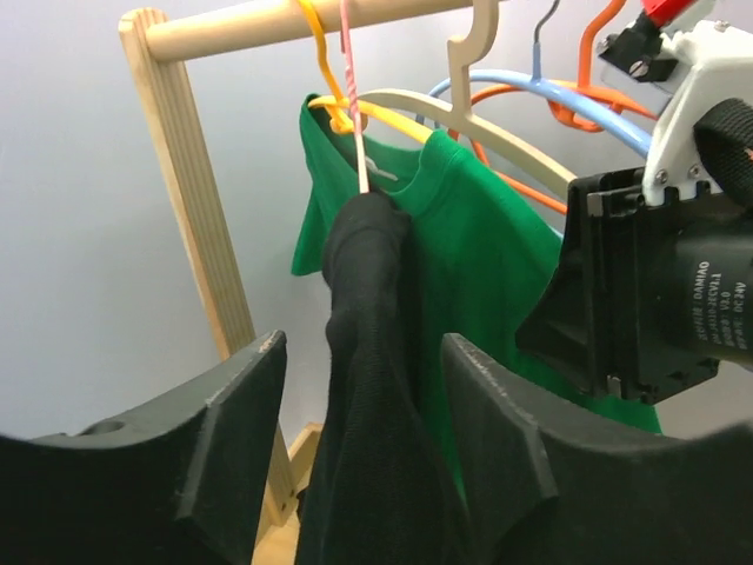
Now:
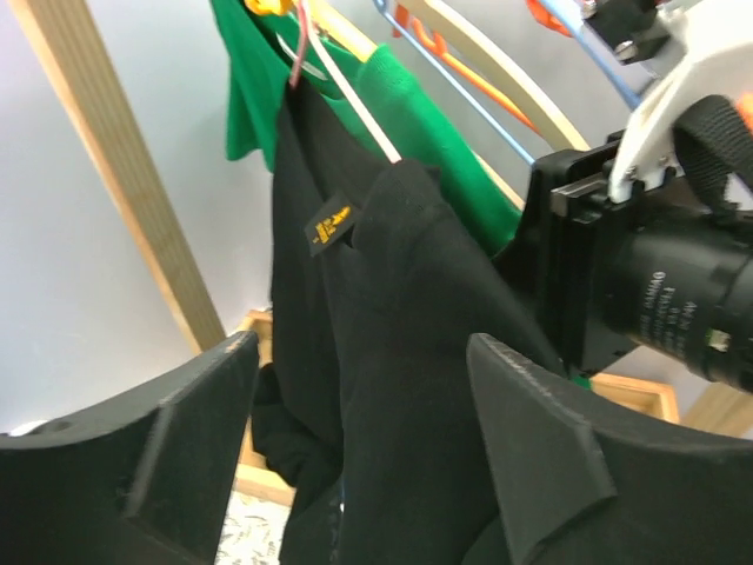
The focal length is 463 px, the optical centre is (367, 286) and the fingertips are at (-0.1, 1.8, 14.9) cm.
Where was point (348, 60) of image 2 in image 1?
[413, 156]
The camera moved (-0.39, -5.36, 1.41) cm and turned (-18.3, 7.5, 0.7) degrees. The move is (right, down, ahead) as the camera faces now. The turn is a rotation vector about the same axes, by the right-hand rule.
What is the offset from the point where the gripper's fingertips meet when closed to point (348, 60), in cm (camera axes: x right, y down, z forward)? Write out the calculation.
In image 1: (413, 156)
Lens distortion: small
Corrected for the turn = (413, 156) rotated by (18.3, -7.5, -0.7) degrees = (351, -25)
Shift in y = -25 − 60 = -85 px
Pixels from centre = -25 − 286 = -311 px
Depth = (focal length × move down − pixels from centre × move ahead) ÷ shift = (463 × (-5.36) − (-311) × 1.41) ÷ (-85) = (-2481.68 − (-438.51)) ÷ (-85) = -2043.17 ÷ (-85) = 24.0 cm
Right of the camera = (x − centre x) × depth ÷ focal length = (348 − 367) × 24.0 ÷ 463 = -1.0 cm
Down from the camera = (y − centre y) × depth ÷ focal length = (60 − 286) × 24.0 ÷ 463 = -11.7 cm
Offset = (right, down, depth) − fingertips = (-1.0, -11.7, 24.0) − (-0.1, 1.8, 14.9) = (-0.9, -13.5, 9.1) cm
Between the fingers? no
